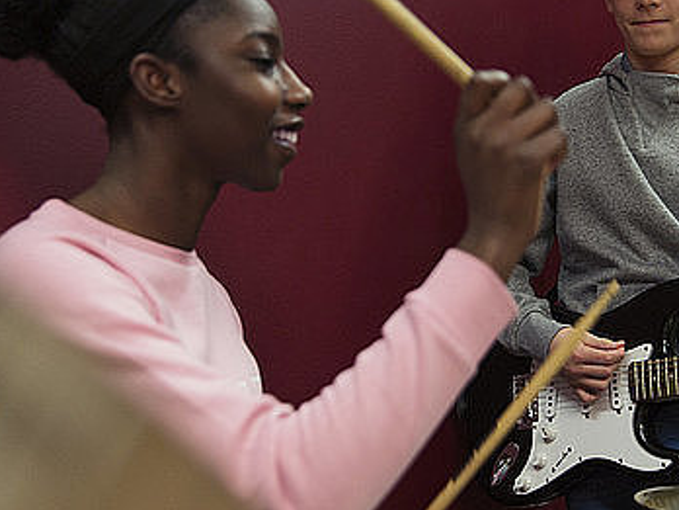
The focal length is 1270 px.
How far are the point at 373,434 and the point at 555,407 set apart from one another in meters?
1.07

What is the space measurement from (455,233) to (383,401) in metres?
1.29

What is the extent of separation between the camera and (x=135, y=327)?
0.82 meters

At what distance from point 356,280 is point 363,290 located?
0.07ft

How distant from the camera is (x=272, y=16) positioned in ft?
3.44

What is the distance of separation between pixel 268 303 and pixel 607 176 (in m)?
0.52

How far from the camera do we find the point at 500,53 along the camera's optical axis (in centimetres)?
209

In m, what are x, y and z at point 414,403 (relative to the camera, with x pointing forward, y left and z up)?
(0.74, -0.04, -0.09)

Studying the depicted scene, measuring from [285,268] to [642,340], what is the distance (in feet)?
1.63

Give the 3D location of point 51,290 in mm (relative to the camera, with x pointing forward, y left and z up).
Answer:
(835, 186, -23)

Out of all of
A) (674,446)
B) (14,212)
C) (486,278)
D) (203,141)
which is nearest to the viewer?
(486,278)

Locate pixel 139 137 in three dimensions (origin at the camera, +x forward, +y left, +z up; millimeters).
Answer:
(1031, 161, 94)

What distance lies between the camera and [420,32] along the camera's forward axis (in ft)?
2.50

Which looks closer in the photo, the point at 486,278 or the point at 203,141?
the point at 486,278

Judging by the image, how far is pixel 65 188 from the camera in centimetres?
146

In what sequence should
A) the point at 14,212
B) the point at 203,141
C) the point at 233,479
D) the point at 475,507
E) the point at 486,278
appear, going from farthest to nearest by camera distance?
the point at 475,507 → the point at 14,212 → the point at 203,141 → the point at 486,278 → the point at 233,479

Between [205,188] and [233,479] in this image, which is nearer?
[233,479]

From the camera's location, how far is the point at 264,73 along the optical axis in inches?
39.9

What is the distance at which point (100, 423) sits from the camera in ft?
1.36

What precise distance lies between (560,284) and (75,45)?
99 centimetres

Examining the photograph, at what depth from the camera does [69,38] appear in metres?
1.05

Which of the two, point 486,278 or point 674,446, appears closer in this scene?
point 486,278

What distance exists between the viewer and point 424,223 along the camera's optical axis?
197 cm
